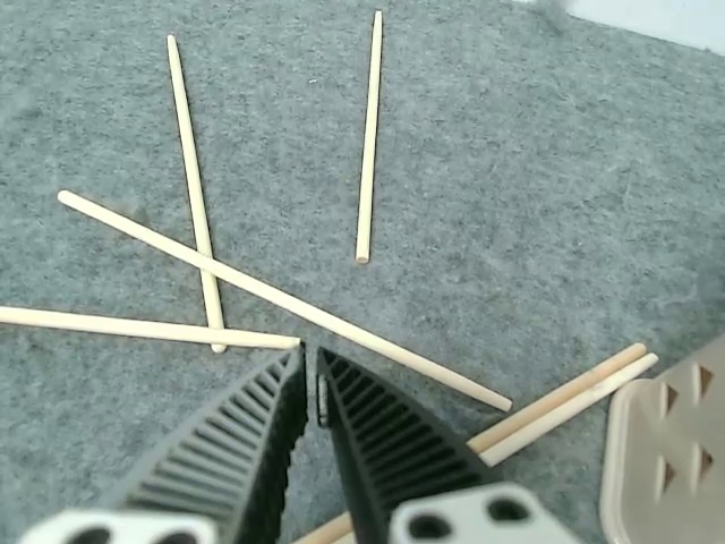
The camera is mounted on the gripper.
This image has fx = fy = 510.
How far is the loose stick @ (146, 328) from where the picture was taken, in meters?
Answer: Around 0.189 meters.
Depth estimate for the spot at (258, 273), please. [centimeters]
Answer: Around 20.9 centimeters.
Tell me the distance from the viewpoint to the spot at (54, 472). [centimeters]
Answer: Around 16.1 centimeters.
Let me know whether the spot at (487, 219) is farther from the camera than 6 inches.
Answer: Yes.
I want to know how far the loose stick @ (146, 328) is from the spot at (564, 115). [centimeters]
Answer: Around 24.6 centimeters.
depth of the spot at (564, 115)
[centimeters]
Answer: Around 29.1 centimeters.
